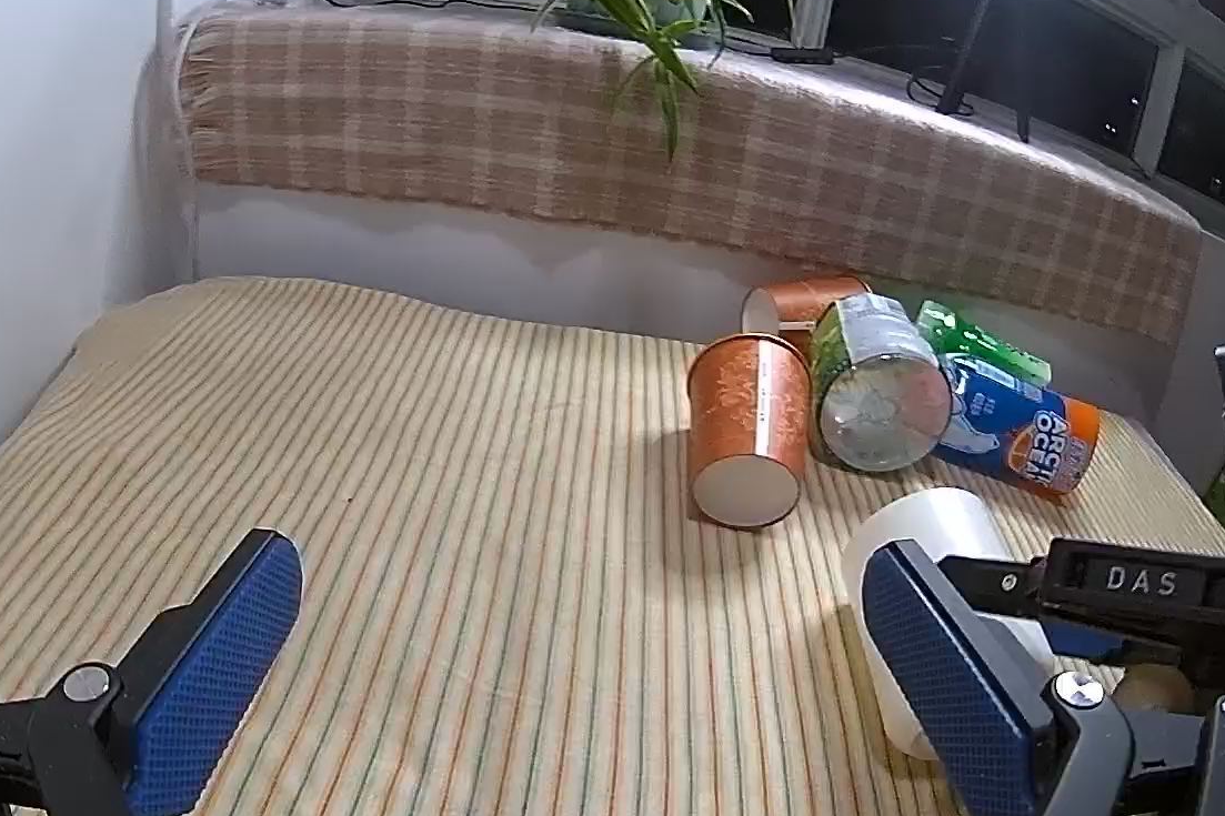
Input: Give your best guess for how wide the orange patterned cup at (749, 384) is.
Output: About 5.6 cm across.
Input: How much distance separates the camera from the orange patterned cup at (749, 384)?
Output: About 32.3 cm.
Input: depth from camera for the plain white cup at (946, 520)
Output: Roughly 23.5 cm from the viewpoint.
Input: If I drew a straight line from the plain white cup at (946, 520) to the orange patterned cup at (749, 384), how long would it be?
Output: It's about 11.9 cm.
